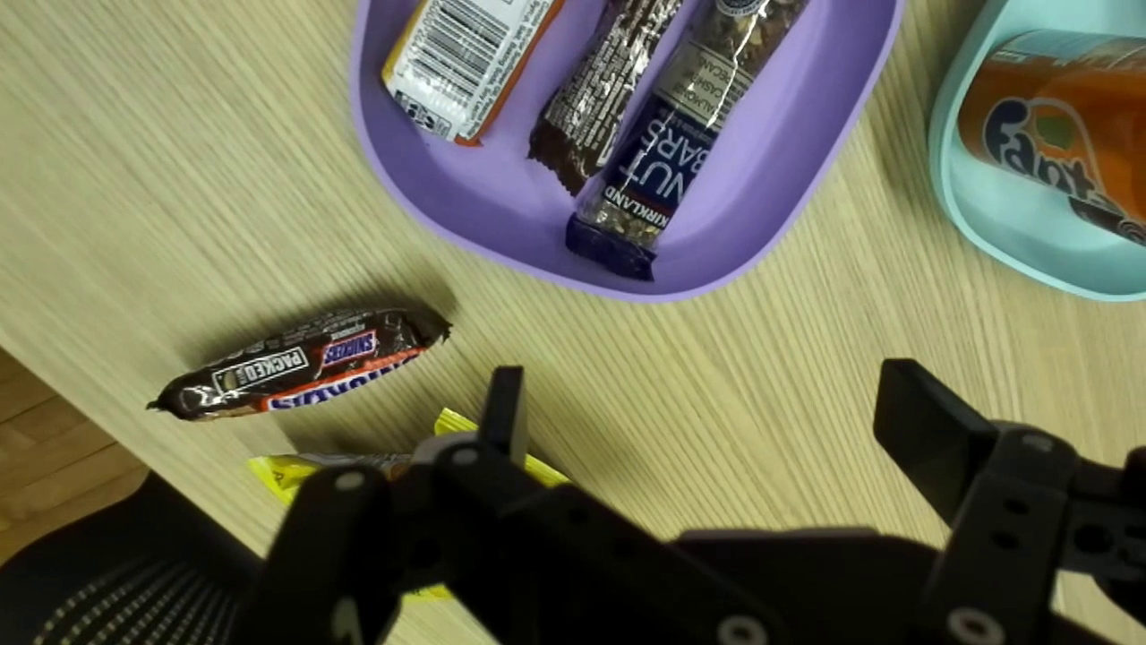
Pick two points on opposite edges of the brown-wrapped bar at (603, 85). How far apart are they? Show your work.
Physical size ~ 2.3 cm
Edges: (573, 70), (630, 99)
Size in pixels = sqrt((630 - 573)**2 + (99 - 70)**2) = 64 px
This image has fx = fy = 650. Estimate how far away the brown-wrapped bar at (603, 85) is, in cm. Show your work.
Distance = focal length * physical size / size in pixels = 650 * 2.3 / 64 = 23.4 cm
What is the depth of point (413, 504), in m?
0.109
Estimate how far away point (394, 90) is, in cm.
23.3
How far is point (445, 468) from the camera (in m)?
0.110
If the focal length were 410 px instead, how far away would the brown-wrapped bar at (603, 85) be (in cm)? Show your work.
Distance = focal length * physical size / size in pixels = 410 * 2.3 / 64 = 14.7 cm
